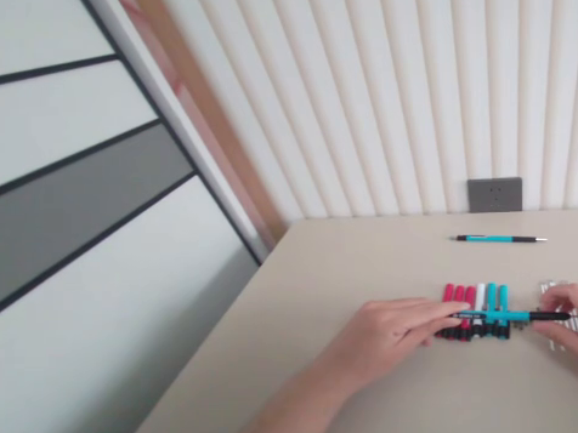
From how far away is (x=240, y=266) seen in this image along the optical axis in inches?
29.57

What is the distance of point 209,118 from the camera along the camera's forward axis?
0.603m

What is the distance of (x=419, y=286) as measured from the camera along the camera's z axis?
50.8 cm

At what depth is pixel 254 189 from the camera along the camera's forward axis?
2.318 ft

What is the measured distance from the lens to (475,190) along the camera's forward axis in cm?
56.3

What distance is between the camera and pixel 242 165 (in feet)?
2.189

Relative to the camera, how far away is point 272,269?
60.6 centimetres

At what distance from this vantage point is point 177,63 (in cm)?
54.5

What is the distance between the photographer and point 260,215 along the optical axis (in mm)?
755
